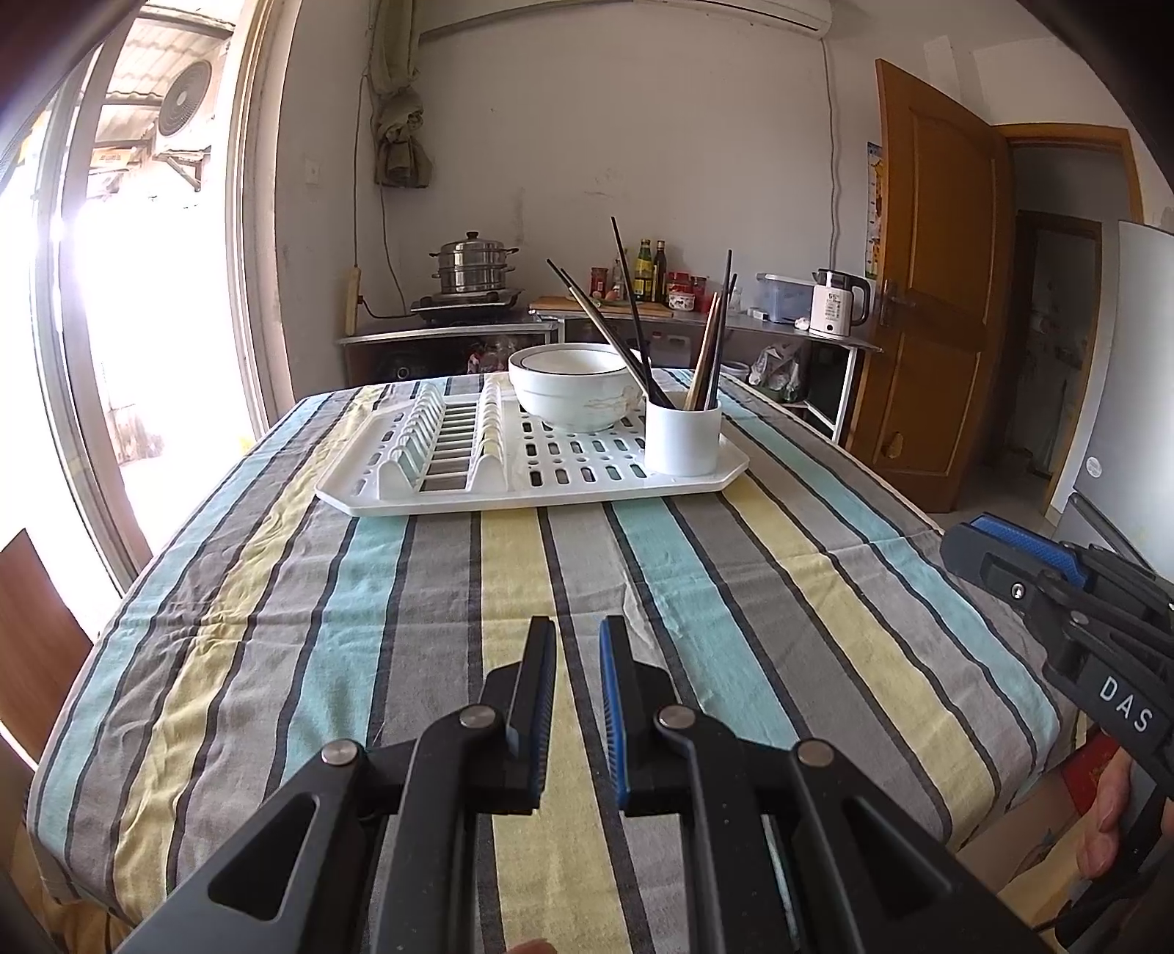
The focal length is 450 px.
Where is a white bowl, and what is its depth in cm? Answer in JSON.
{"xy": [572, 385], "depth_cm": 41.9}
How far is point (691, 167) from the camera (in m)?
1.348
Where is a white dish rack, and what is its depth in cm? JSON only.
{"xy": [438, 452], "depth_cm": 43.4}
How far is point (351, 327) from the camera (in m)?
1.269
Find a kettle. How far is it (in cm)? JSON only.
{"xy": [833, 299], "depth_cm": 119.5}
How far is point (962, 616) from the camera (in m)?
0.244
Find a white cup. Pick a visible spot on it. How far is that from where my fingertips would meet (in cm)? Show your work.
Where the fingertips would meet: pixel (580, 630), depth ≈ 13.1 cm
White cup: pixel (682, 442), depth ≈ 37.3 cm
Forward = object depth − fingertip depth = 37.3 − 13.1 = 24.2 cm
Right of the fingertips ≈ 8.6 cm
Down from the fingertips ≈ -9.5 cm
Total distance = √(forward² + right² + down²) = √(24.2² + 8.6² + (-9.5)²) = 27.4 cm
